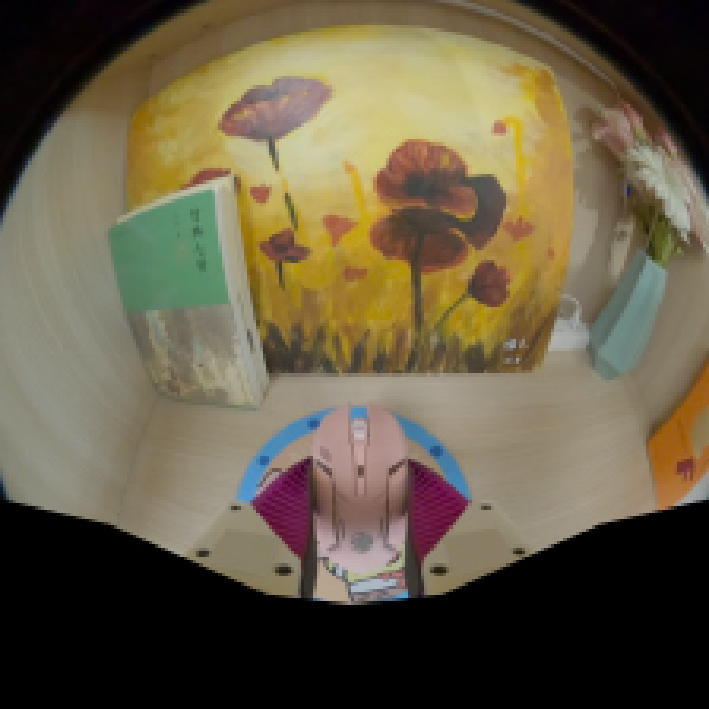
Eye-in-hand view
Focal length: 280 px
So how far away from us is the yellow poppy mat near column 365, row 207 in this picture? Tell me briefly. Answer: Close to 21.4cm.
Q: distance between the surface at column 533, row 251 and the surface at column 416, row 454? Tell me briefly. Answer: Roughly 22.9cm in a straight line.
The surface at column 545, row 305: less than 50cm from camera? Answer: Yes.
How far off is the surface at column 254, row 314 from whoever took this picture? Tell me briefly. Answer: Depth: 27.9cm.
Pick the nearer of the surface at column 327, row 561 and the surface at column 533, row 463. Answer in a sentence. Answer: Pretty sure it's the surface at column 327, row 561.
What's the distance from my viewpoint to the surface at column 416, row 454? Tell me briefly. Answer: Approximately 24.9cm.
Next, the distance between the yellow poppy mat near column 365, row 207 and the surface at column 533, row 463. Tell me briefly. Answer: Just about 29.7cm.
